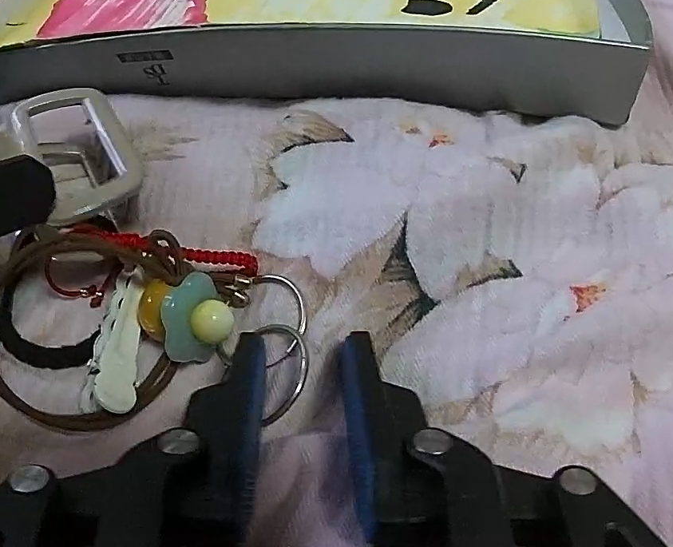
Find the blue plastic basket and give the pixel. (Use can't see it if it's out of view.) can't see it
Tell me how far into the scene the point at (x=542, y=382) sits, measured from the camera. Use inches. 4.1
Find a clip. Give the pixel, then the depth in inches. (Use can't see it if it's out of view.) (x=78, y=152), 6.1 in
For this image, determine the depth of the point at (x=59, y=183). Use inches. 5.7
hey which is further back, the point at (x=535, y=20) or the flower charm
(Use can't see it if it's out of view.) point at (x=535, y=20)
